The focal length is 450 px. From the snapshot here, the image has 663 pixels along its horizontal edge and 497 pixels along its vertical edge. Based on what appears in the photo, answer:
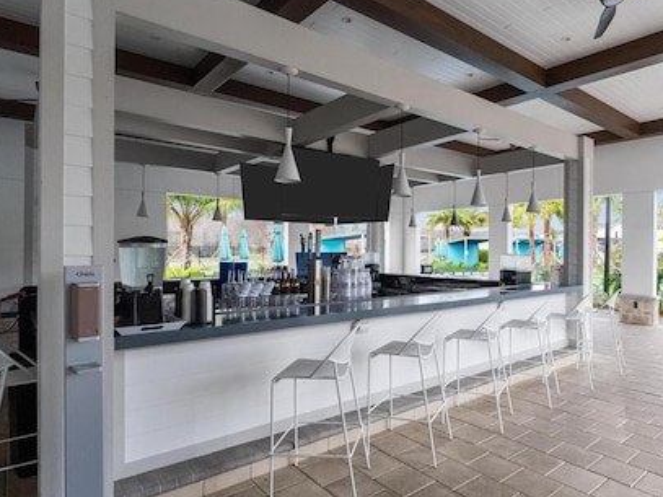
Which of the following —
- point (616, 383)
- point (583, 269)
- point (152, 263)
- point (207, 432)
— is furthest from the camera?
point (152, 263)

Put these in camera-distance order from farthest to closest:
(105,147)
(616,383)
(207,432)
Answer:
(616,383), (207,432), (105,147)

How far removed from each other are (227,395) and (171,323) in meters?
0.55

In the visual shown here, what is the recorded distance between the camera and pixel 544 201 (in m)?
9.10

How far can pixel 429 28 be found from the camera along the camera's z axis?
3.68 meters

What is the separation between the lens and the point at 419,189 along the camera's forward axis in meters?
11.9

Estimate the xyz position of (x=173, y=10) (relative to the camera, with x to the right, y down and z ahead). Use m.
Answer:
(-0.81, -1.27, 2.58)

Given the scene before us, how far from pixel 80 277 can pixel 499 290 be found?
12.5 feet

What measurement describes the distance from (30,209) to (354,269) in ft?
20.7

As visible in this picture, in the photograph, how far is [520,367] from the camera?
452 cm

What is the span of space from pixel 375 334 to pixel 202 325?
4.36ft

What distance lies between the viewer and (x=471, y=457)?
2.82 meters

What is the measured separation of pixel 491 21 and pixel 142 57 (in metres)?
3.61

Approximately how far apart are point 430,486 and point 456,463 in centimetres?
33

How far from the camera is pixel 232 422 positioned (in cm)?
293

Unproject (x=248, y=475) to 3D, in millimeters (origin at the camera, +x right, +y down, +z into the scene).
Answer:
(-461, 1328, 2768)

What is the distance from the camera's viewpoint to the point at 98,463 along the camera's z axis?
2.13m

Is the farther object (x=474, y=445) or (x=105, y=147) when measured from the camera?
(x=474, y=445)

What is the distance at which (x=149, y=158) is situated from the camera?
8.05 meters

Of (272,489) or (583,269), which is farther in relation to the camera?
(583,269)

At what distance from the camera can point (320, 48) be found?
3.20 m

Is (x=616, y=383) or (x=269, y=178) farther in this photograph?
(x=269, y=178)

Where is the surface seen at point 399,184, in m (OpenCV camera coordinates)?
(0.75, -0.67, 4.72)
